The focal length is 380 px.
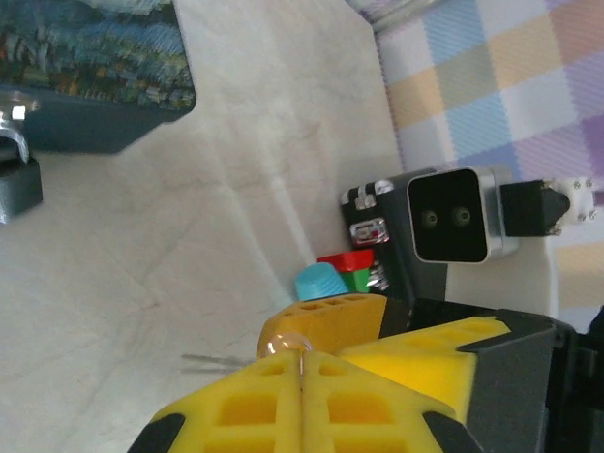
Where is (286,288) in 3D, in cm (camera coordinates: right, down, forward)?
(-1.4, 5.6, 34.4)

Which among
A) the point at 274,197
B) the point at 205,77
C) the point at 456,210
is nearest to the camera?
the point at 456,210

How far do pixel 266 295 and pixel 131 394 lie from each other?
0.132 m

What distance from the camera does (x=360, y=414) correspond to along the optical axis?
72 mm

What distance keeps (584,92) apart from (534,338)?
60.4cm

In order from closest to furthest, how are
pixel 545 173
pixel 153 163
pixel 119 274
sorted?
pixel 119 274, pixel 153 163, pixel 545 173

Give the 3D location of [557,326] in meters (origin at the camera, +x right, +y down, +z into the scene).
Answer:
(0.082, 0.032, 0.121)

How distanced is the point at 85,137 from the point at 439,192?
18.1 centimetres

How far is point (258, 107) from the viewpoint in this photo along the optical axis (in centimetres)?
37.1

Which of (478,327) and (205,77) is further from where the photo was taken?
(205,77)

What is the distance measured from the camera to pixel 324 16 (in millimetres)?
539

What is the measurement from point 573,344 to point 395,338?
0.065 metres

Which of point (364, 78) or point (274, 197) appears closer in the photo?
point (274, 197)

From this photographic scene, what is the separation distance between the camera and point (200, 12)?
0.335 meters

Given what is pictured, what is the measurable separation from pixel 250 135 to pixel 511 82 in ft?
1.584

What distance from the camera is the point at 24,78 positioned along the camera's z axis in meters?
0.139

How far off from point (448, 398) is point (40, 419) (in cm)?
19.2

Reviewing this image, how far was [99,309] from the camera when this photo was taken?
8.39 inches

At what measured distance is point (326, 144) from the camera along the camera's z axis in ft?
1.508

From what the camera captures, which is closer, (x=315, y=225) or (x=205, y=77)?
(x=205, y=77)

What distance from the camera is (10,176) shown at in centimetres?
16.7

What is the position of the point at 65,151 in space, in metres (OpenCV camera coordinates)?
(-0.135, -0.043, 0.213)

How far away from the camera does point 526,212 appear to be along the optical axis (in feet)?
0.493
